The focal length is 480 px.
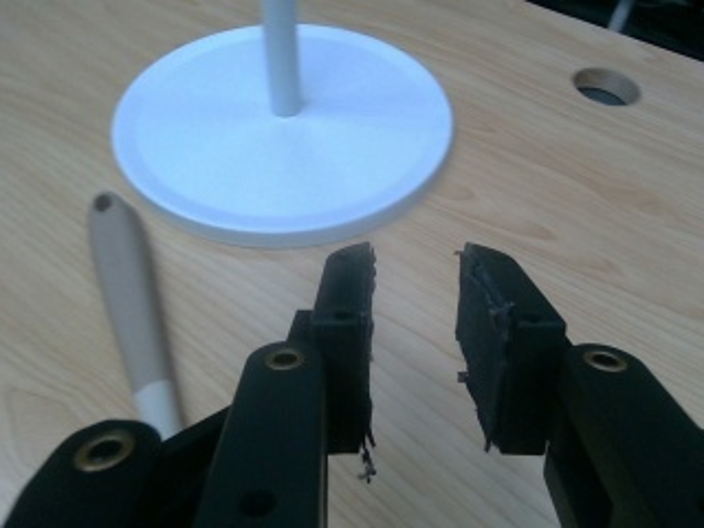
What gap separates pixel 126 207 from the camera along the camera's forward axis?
25.4 centimetres

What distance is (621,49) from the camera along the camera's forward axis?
1.248 feet

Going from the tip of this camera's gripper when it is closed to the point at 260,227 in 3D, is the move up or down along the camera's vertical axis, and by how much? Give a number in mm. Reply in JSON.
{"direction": "up", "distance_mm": 25}

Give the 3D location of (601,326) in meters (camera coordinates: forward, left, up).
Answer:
(0.228, -0.122, -0.031)

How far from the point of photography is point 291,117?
0.30 m

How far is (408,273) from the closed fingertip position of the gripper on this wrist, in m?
0.13

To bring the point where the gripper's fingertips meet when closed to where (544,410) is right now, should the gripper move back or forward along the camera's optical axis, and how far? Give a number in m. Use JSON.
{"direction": "back", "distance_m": 0.035}

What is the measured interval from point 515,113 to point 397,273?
0.538 ft

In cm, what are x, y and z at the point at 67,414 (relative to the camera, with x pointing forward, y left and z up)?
(19.8, 11.6, -6.2)

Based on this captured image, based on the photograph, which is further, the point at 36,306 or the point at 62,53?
the point at 62,53

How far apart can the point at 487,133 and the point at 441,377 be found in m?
0.18

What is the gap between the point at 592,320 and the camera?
0.23 m

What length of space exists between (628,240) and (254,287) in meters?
0.20

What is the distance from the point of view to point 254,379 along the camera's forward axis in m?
0.07

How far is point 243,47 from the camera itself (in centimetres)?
34.6

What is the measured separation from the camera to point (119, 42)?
14.56 inches

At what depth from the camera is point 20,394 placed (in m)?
0.20

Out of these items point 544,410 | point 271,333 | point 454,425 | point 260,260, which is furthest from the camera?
point 260,260

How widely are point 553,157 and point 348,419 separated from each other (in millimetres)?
274

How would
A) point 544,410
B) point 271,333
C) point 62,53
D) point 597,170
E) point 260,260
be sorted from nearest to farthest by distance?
point 544,410, point 271,333, point 260,260, point 597,170, point 62,53

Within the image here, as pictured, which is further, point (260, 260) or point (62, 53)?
point (62, 53)

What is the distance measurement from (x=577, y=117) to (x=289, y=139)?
19.9 cm

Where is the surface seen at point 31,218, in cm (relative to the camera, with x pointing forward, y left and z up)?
(26.1, 17.2, 2.4)

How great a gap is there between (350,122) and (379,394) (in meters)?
0.17

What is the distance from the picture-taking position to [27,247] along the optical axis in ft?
0.82

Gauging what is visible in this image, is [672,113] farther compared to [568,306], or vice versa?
[672,113]

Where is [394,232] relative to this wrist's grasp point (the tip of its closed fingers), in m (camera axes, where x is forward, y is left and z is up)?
(0.149, -0.011, 0.024)
